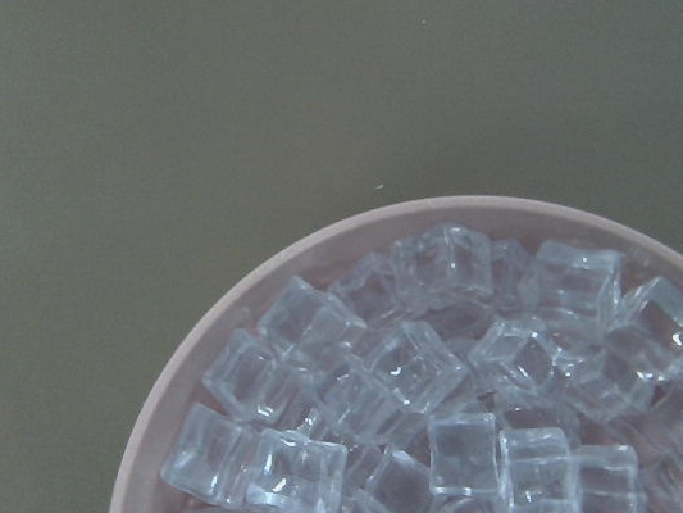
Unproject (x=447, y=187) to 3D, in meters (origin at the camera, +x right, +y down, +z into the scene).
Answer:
(0.048, -0.031, 0.268)

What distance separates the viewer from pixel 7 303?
0.885 ft

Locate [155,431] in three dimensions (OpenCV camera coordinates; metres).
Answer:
(-0.053, 0.050, 0.170)

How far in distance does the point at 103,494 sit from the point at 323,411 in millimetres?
128

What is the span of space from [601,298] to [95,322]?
0.209 meters

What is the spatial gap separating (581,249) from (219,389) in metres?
0.118

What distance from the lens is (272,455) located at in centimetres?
18.6

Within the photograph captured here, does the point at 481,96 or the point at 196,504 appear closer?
the point at 196,504

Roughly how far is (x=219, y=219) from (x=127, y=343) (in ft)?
0.225

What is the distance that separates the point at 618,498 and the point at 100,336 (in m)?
0.216

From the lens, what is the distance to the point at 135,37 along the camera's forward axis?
0.931 ft

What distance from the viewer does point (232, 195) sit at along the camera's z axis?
27.2 cm

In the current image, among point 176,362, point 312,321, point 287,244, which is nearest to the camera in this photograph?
point 176,362

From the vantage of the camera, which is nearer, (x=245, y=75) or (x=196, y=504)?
(x=196, y=504)

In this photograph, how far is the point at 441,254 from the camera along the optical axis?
18.2 centimetres

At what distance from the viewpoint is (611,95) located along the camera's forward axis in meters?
0.269

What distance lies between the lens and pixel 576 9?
0.275 m

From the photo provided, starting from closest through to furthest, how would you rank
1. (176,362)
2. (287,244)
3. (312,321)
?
(176,362) → (312,321) → (287,244)

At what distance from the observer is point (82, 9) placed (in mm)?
287

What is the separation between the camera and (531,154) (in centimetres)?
26.8

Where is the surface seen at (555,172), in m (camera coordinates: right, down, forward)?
(0.095, -0.037, 0.266)

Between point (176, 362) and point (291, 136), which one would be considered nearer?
point (176, 362)

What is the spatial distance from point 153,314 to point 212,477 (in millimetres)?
103
